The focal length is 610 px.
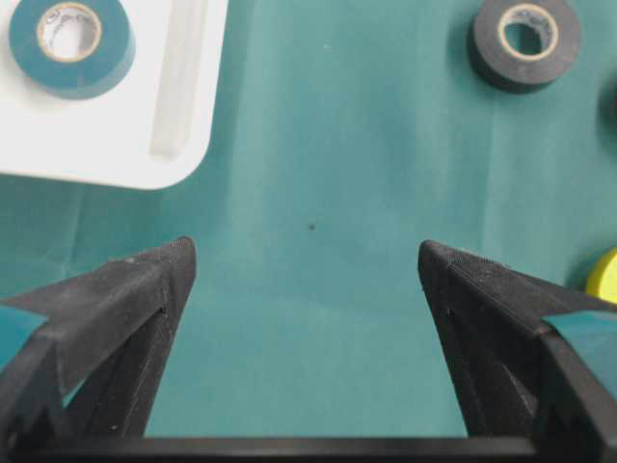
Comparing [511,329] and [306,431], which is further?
[306,431]

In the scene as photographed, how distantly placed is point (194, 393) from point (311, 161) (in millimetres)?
155

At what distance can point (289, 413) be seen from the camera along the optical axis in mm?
358

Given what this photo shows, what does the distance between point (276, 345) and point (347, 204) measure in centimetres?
9.5

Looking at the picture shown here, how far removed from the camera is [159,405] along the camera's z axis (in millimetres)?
356

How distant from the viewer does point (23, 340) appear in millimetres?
94

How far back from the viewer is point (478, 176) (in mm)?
382

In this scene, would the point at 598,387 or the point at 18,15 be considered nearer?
the point at 598,387

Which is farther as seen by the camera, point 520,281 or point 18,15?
point 18,15

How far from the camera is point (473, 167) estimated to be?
0.383 meters

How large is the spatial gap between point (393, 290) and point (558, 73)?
0.167 metres

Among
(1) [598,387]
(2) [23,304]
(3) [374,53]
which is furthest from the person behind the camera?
(3) [374,53]

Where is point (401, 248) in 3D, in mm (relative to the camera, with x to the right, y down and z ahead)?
(63, 13, 374)

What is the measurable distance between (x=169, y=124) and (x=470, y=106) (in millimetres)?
190

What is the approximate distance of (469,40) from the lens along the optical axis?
0.386 m

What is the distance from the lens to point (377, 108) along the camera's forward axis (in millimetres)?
386

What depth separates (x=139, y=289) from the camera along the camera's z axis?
124 millimetres

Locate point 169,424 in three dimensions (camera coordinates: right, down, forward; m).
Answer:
(-0.075, 0.115, 0.355)

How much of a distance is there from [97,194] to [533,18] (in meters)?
0.294

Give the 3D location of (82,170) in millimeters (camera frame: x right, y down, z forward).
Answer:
(-117, -30, 331)

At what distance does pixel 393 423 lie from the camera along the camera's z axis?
14.16 inches

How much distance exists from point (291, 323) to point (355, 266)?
2.02 inches

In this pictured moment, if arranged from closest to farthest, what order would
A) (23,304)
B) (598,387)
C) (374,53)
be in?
(598,387) → (23,304) → (374,53)
